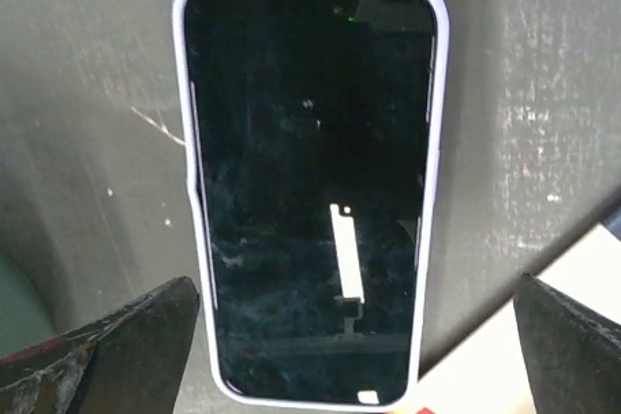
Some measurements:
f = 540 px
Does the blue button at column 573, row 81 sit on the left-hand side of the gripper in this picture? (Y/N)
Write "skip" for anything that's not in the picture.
skip
